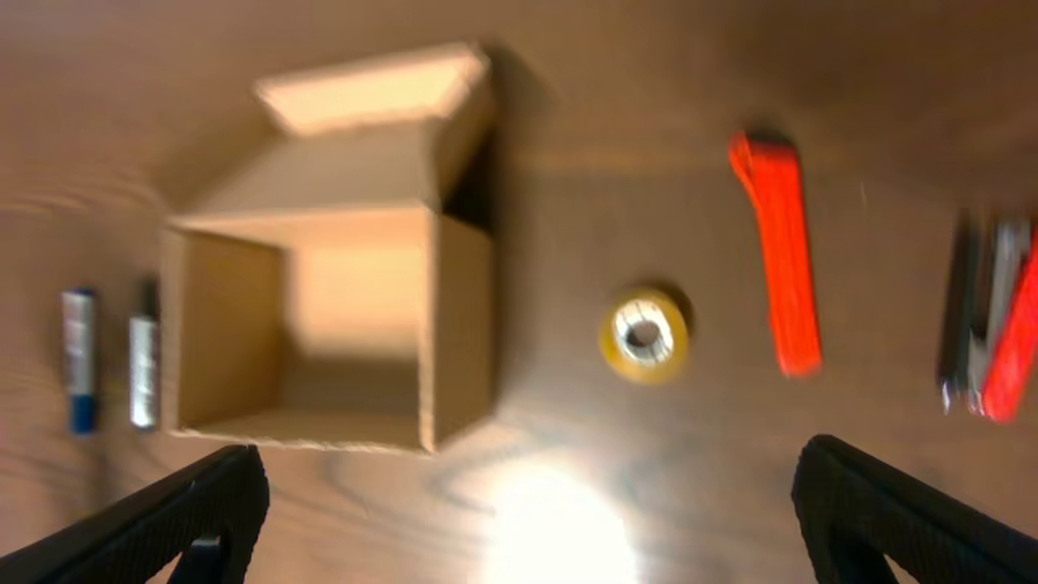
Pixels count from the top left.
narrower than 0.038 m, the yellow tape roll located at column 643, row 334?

No.

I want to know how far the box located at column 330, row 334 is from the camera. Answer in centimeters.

42.3

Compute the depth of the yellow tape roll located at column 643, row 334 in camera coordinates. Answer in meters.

0.351

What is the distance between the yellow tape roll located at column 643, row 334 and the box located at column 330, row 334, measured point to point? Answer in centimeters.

24.5

